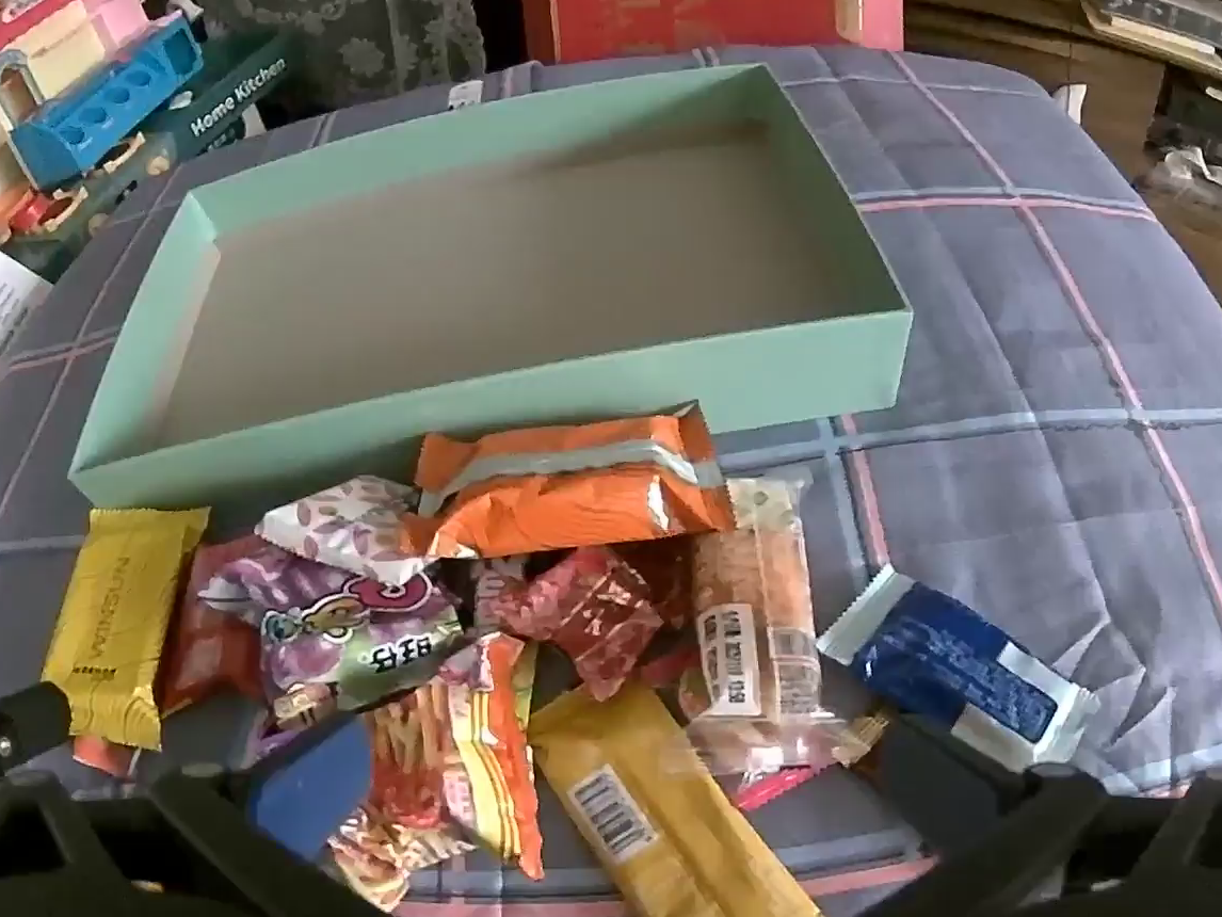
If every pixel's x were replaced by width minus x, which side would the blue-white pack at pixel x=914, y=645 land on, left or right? Left
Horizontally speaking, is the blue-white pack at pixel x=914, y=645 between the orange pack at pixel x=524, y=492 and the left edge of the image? No
